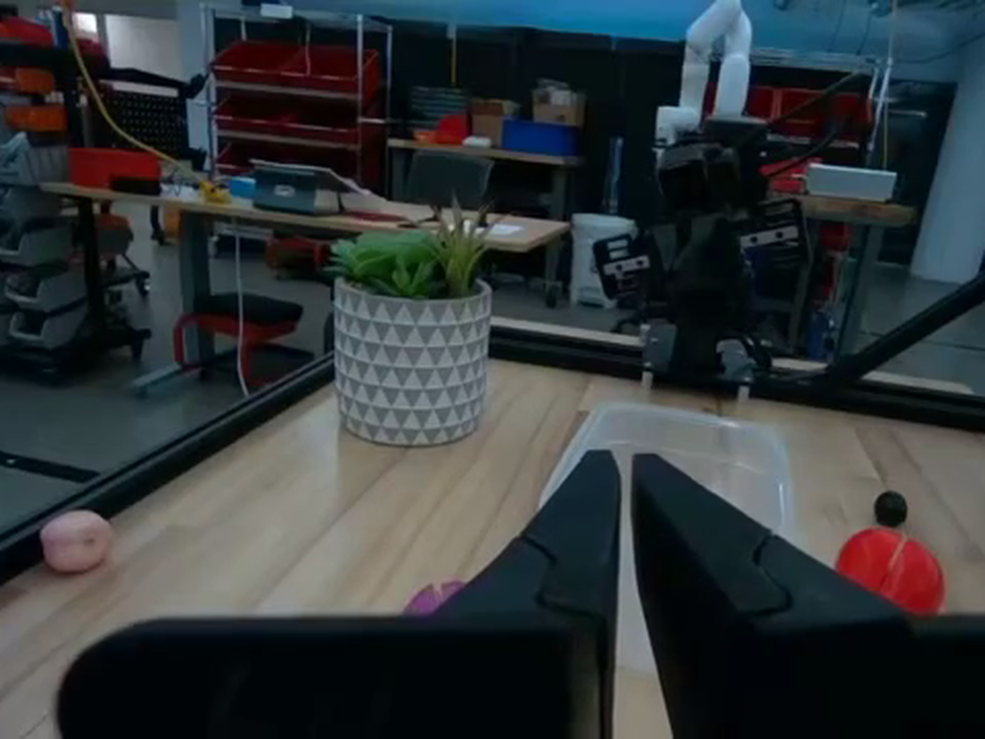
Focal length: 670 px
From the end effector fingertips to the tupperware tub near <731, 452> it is 36 cm.
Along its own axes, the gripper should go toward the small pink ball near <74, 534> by 29 cm left and 15 cm down.
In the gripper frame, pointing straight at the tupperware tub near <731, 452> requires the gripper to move down.
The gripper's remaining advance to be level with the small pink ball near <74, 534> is 22 cm.
